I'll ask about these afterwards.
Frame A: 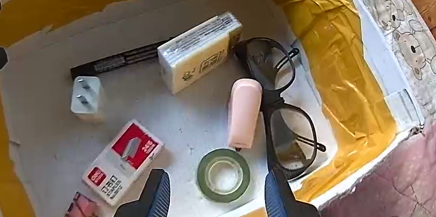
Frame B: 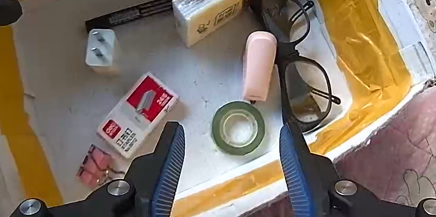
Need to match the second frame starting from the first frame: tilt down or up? down
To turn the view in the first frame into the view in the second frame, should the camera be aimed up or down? down
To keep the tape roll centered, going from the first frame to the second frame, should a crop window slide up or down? up
